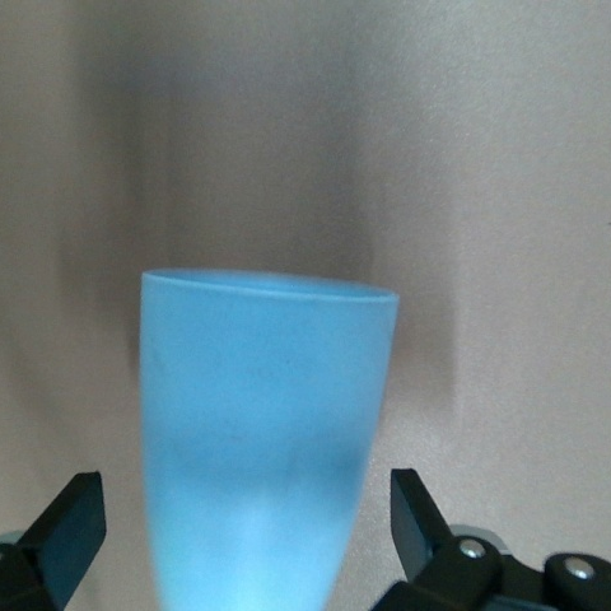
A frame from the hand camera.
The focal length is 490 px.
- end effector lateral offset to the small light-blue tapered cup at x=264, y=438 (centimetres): right: 0.6
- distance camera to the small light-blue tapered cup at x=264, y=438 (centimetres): 12.8
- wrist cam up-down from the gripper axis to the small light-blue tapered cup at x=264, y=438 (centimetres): up: 3.0
